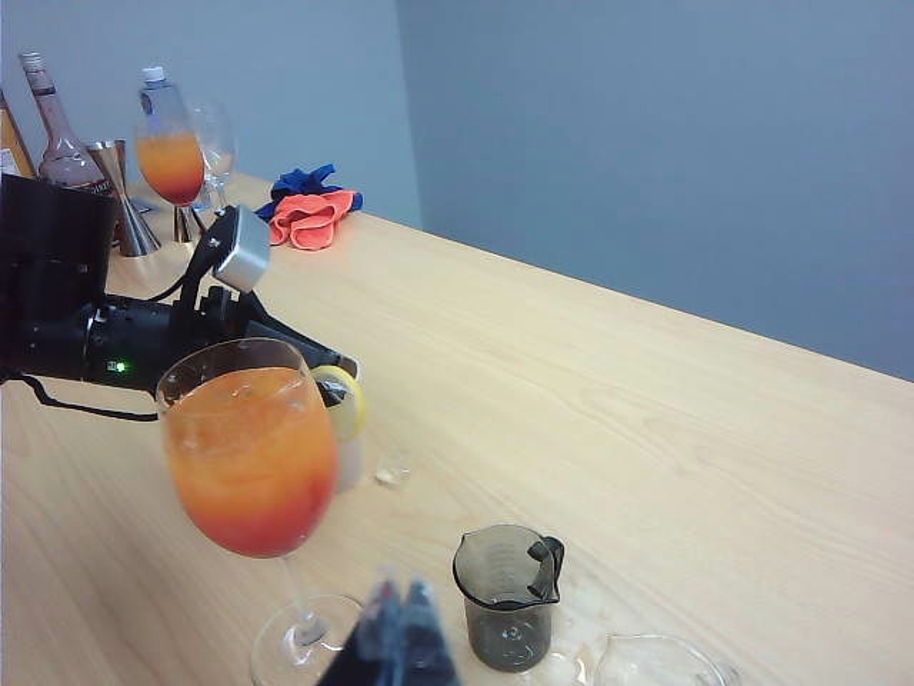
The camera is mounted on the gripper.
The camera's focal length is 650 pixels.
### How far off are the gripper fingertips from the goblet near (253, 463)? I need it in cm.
Distance from the fingertips to the goblet near (253, 463): 20.2cm.

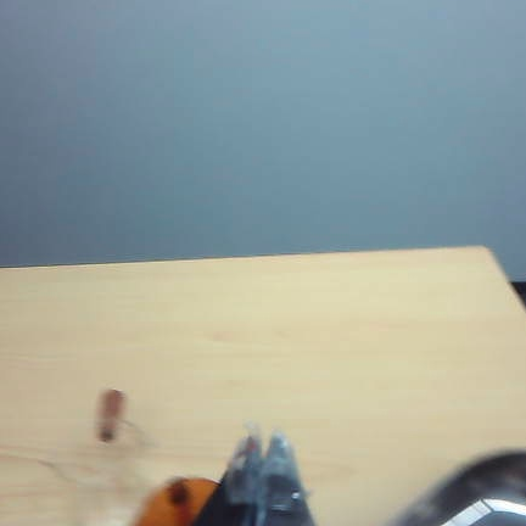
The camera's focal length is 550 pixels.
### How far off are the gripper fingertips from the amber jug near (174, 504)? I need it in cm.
Distance from the fingertips to the amber jug near (174, 504): 29.3cm.

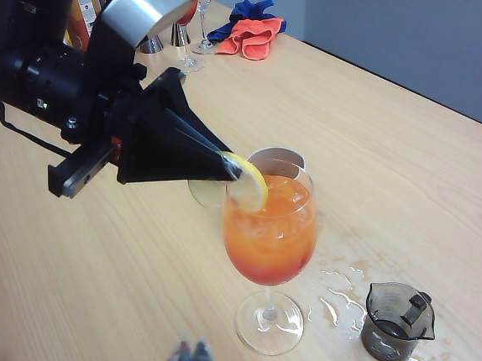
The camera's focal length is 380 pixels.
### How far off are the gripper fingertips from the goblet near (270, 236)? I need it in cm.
Distance from the fingertips to the goblet near (270, 236): 17.8cm.

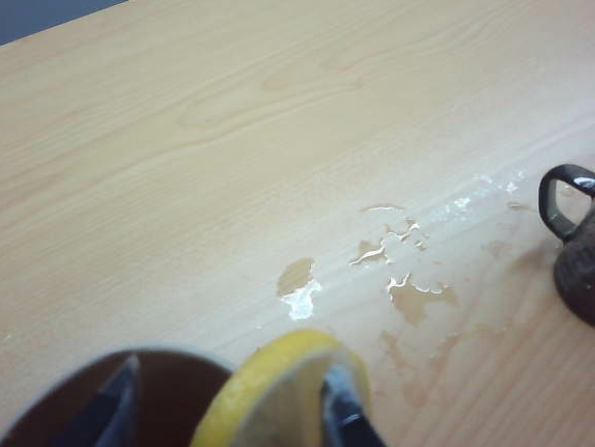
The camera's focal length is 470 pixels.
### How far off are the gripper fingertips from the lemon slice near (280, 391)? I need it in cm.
Distance from the fingertips to the lemon slice near (280, 391): 1.1cm.

